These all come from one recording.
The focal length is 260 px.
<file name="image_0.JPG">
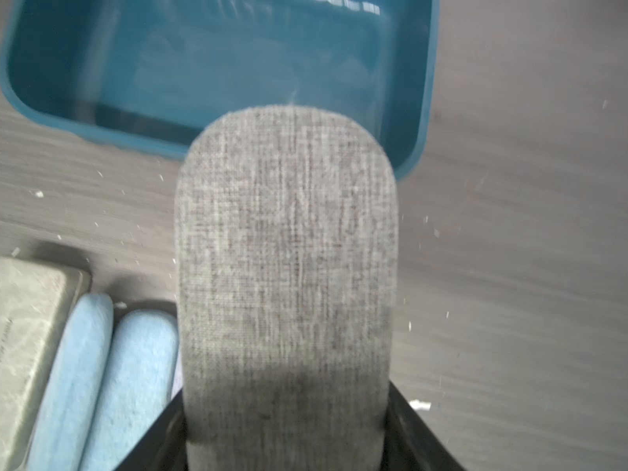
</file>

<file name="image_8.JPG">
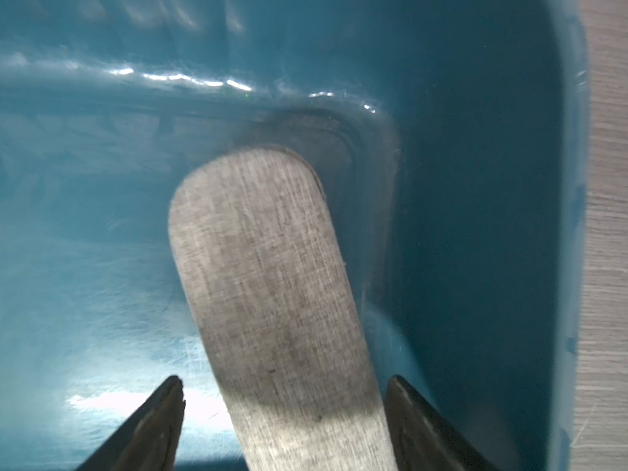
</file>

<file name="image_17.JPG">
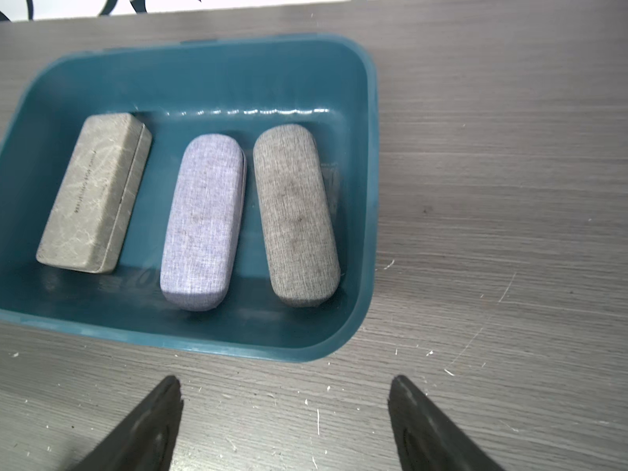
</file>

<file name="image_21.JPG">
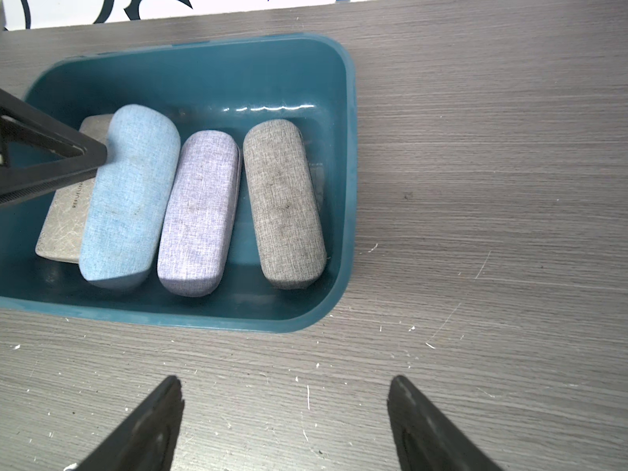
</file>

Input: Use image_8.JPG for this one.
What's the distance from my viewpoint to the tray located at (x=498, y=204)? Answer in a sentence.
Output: That's 80 mm.
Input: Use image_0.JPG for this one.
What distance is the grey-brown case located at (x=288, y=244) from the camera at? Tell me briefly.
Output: Somewhere near 62 mm.
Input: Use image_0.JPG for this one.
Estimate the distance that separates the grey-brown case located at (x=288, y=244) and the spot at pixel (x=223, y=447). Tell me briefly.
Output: Straight line: 50 mm.
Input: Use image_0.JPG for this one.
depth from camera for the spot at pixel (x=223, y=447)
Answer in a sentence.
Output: That's 64 mm.
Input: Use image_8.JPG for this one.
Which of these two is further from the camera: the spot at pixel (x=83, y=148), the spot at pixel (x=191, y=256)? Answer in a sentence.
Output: It's the spot at pixel (x=83, y=148).
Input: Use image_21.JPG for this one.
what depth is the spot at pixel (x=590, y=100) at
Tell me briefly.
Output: 274 mm, roughly.
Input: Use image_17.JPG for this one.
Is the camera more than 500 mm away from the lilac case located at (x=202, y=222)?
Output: no
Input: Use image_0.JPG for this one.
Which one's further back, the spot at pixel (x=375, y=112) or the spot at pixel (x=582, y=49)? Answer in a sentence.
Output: The farther one is the spot at pixel (x=582, y=49).
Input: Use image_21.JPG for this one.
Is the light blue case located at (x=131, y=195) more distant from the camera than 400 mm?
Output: no
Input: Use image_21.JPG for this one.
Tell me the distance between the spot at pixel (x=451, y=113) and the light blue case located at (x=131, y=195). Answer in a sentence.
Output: The distance is about 321 mm.
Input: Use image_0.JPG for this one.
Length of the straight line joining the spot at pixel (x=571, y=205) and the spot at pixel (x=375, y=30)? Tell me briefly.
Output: Around 278 mm.
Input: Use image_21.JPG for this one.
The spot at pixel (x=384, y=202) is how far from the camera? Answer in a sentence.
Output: The depth is 265 mm.
